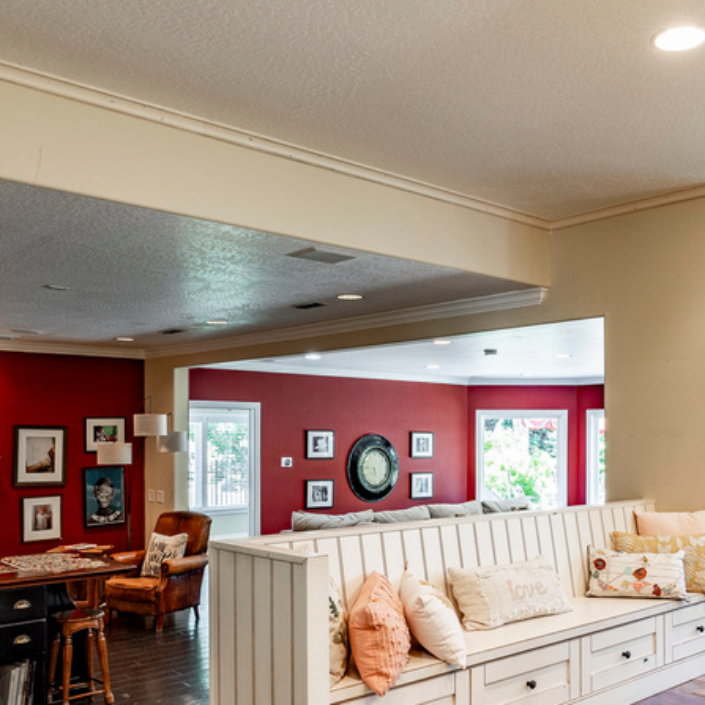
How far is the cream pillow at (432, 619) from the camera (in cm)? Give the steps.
Opposite edges: (409, 572), (453, 666)
Actual span ~ 40.4 cm
Span in pixels = sqrt((453 - 409)**2 + (666 - 572)**2) = 104 px
Focal length ~ 810 px
Distance from the camera = focal length * actual span / span in pixels = 810 * 40.4 / 104 = 314.7 cm
